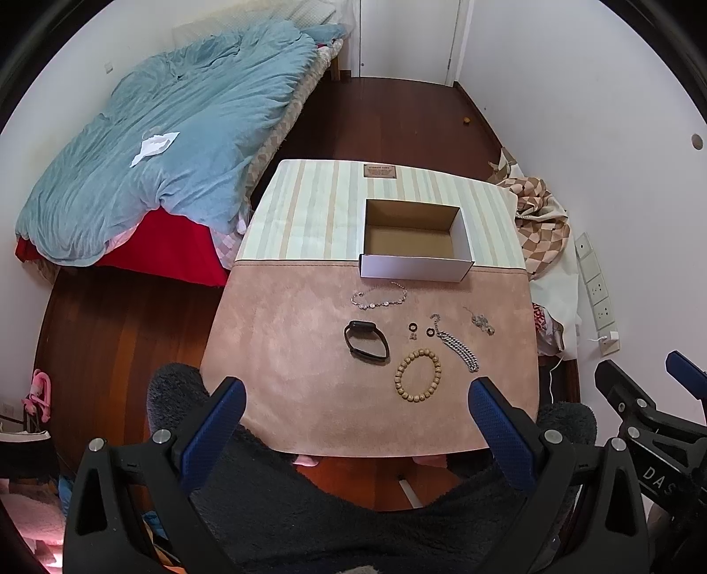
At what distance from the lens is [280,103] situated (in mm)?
631

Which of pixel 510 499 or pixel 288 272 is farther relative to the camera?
pixel 288 272

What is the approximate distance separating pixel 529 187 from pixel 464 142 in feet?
2.646

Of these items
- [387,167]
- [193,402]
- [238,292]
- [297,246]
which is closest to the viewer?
[193,402]

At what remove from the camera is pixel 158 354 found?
2.713ft

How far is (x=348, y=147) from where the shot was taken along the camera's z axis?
51.49 inches

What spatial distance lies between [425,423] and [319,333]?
0.213 m

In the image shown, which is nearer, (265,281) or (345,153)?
(265,281)

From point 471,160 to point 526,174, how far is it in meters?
0.346

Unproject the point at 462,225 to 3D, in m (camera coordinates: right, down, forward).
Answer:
(0.184, -0.127, 0.429)

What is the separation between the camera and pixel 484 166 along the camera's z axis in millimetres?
1284

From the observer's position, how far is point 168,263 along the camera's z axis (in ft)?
2.195

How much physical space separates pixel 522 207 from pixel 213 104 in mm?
1078

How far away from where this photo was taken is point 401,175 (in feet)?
1.875

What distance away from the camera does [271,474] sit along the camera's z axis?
11.65 inches

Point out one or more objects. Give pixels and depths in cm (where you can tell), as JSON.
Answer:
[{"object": "tabletop", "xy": [283, 362], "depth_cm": 39.7}, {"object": "bed", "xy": [146, 168], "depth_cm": 39.1}, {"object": "open box", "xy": [416, 241], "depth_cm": 49.0}, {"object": "beaded bracelet", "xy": [418, 375]}]

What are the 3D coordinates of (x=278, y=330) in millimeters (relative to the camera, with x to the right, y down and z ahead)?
(-123, 50, 418)

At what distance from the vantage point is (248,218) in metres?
0.590
